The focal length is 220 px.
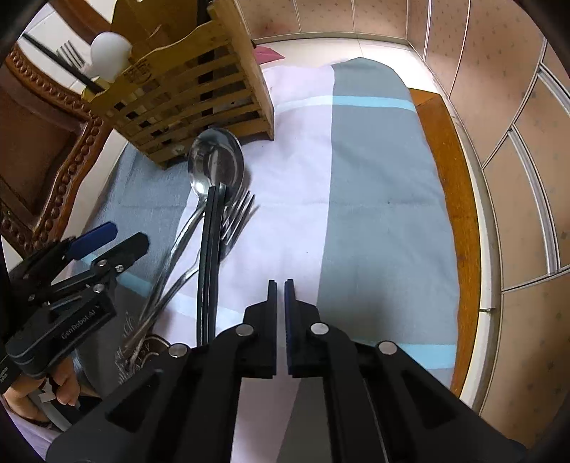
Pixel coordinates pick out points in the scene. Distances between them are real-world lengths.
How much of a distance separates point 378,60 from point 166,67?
1.329 m

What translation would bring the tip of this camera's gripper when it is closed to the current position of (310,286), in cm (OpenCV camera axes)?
(1.6, -0.2, 0.6)

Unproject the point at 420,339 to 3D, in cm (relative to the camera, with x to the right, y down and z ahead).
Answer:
(8.3, 6.5, 10.1)

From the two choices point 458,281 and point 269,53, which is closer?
point 458,281

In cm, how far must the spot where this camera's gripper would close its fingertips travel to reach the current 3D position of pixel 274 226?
5.0

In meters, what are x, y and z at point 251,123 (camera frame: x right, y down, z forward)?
(-0.027, -0.095, 0.174)

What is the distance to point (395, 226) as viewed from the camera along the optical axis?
0.435ft

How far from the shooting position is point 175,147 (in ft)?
0.634

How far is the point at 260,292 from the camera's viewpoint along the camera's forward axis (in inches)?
5.62

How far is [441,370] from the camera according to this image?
0.087 metres

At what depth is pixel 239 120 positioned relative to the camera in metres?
0.172

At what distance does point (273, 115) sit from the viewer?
202 mm

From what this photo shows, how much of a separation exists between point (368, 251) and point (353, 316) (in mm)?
42

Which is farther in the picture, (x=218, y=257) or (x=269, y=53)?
(x=269, y=53)

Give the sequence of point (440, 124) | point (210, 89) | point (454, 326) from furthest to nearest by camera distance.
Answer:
1. point (440, 124)
2. point (210, 89)
3. point (454, 326)

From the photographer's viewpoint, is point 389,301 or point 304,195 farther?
point 304,195

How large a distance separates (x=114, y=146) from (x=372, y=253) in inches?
12.88

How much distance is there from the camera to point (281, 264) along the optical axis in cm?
14.6

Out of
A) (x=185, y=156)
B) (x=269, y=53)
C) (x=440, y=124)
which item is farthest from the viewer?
(x=269, y=53)

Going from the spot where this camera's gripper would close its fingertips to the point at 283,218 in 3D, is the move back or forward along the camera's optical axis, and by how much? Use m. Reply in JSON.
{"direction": "forward", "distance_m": 0.029}

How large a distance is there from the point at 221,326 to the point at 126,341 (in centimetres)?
11.5

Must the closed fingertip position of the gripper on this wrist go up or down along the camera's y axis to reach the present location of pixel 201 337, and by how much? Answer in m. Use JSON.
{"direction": "down", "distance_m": 0.038}

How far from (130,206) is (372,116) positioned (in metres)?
0.279

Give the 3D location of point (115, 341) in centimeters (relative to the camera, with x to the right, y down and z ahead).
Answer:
(-17.1, 11.3, 15.5)

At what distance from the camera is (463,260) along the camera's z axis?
11.8cm

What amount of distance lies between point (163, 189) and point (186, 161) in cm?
4.0

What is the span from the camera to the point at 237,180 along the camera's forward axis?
0.564 ft
